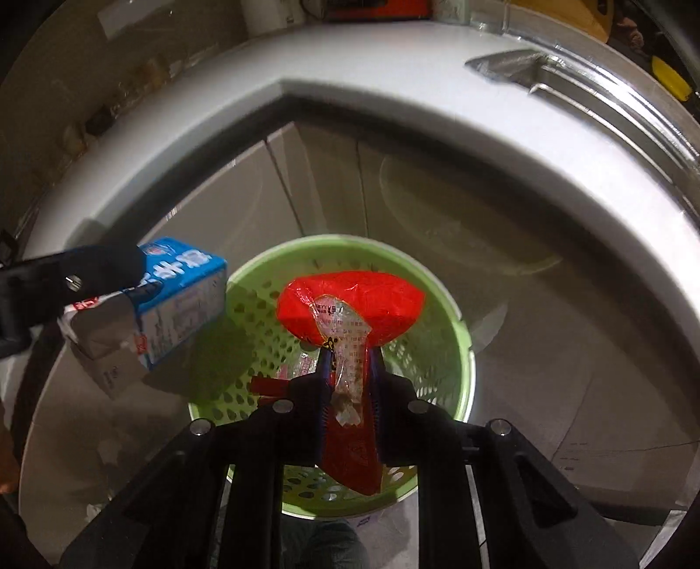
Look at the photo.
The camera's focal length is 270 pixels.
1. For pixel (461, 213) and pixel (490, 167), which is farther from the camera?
pixel (461, 213)
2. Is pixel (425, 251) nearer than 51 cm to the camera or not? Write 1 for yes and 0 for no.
1
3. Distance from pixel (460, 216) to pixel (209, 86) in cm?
about 29.9 cm
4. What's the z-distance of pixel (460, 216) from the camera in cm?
about 17.9 cm
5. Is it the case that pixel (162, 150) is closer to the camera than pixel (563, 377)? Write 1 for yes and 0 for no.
1
